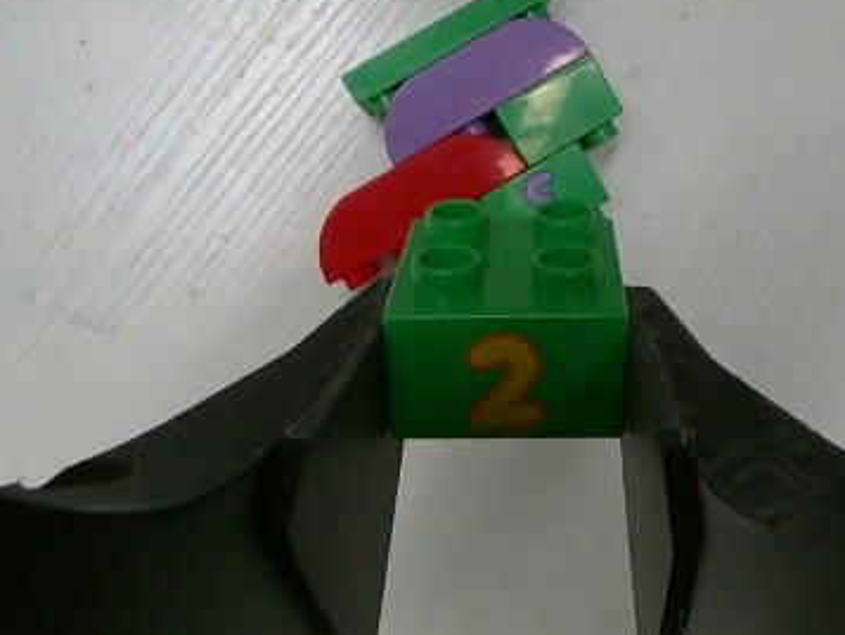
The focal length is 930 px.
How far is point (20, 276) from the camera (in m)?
0.274
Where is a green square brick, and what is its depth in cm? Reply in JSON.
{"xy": [505, 323], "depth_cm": 11.8}
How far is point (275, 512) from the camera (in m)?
0.078
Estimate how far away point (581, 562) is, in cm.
29.1
